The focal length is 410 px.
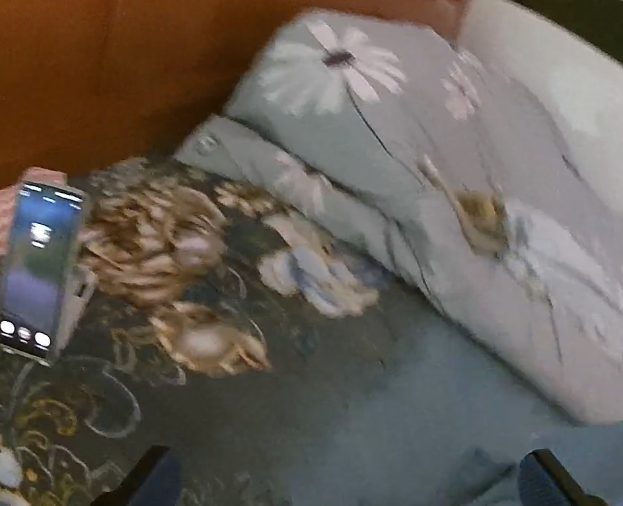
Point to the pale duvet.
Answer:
(472,182)

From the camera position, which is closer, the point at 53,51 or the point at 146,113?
the point at 53,51

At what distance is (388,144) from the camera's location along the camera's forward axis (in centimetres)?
55.4

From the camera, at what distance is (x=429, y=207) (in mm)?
547

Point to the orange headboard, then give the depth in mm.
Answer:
(109, 17), 446 mm

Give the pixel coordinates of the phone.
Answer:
(39, 271)

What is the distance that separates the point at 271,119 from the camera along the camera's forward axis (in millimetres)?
591

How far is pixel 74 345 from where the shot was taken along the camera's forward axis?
1.181 feet

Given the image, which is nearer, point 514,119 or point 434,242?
point 434,242

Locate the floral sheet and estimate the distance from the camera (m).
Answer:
[182,288], 0.457 m

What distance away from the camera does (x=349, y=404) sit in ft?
1.31

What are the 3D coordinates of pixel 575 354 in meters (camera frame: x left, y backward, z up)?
(-0.392, -0.500, -0.137)

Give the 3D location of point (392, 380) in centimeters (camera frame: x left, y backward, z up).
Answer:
(-9.1, -43.9, -14.3)

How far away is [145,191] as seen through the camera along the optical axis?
1.867 ft

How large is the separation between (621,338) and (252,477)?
0.61m

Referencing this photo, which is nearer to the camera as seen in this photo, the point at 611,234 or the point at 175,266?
the point at 175,266

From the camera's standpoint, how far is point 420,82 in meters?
0.66

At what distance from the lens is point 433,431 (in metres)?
0.40

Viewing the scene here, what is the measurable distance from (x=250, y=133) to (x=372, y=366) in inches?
16.00

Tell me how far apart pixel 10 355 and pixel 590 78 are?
153.6 cm

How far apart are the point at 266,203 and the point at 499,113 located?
0.62 m
